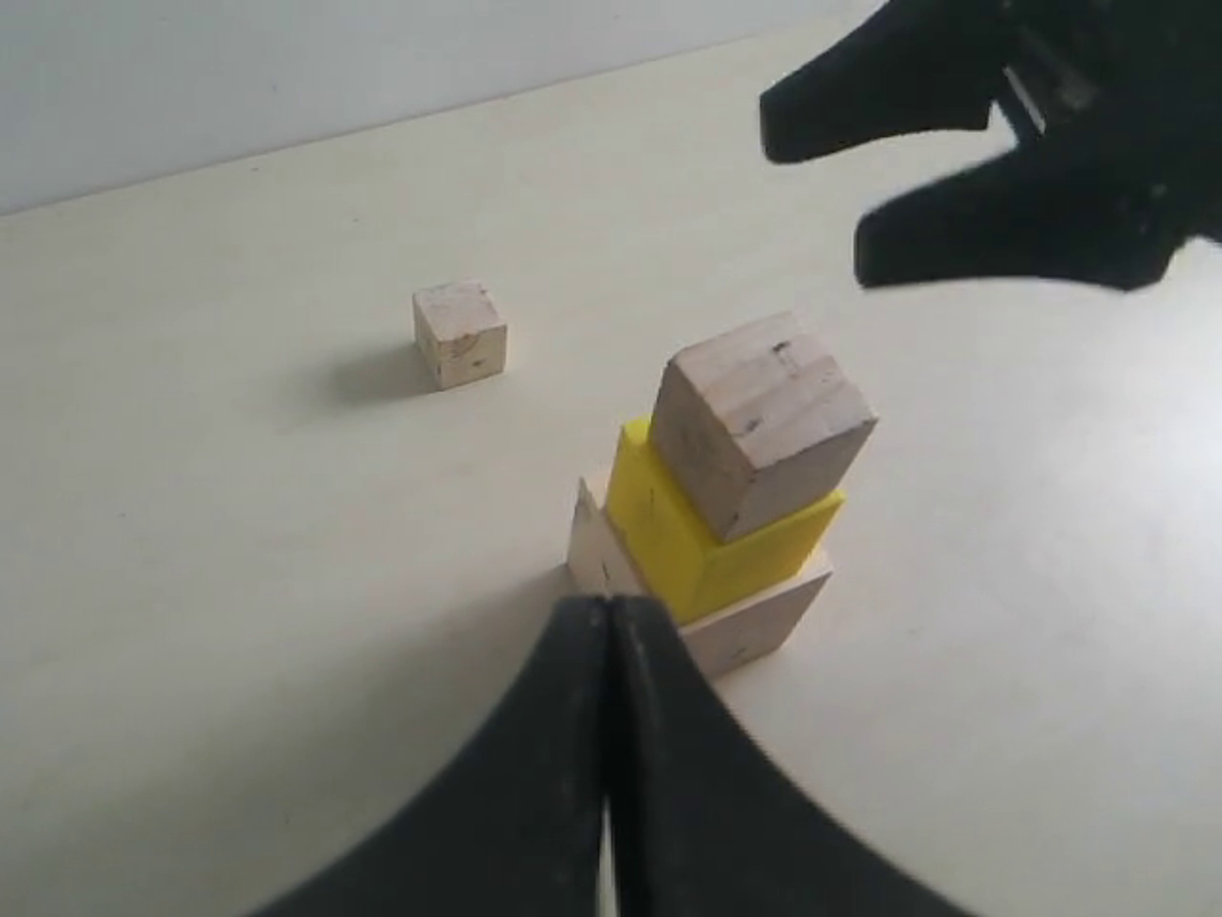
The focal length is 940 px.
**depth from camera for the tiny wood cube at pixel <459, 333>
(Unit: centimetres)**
49.0 centimetres

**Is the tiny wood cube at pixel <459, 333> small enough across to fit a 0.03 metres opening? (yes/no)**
no

